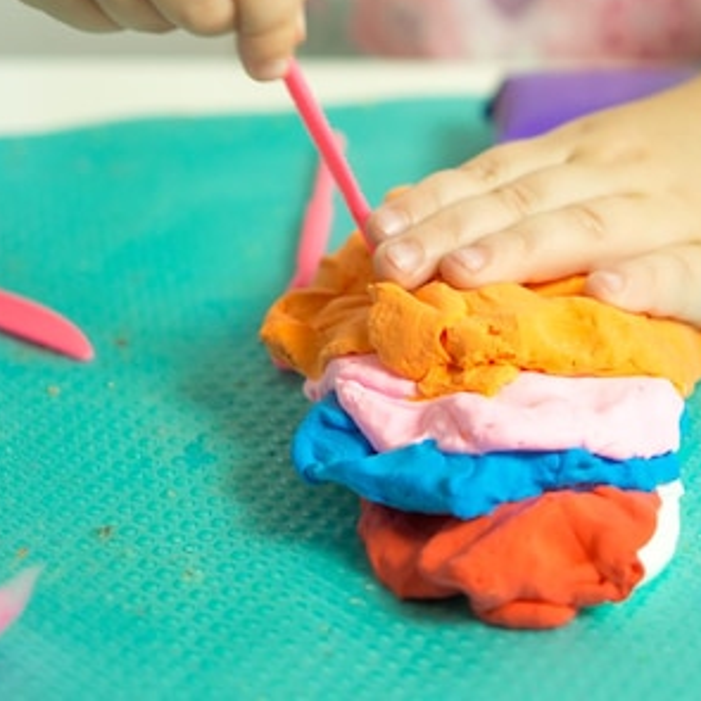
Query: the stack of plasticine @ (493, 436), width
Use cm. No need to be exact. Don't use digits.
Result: Nine centimetres
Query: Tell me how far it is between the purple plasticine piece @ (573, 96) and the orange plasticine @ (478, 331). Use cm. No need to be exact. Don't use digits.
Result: Fifteen centimetres
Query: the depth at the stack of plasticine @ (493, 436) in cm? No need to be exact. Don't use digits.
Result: Forty-seven centimetres
